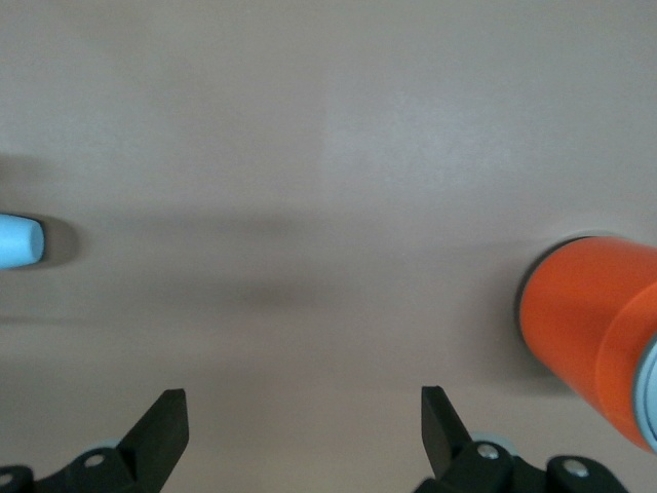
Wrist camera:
Question: Compared with the jaws, is the can on the left or the right?
Answer: Right

Question: The can is how far from the camera in cm?
Answer: 35.1 cm

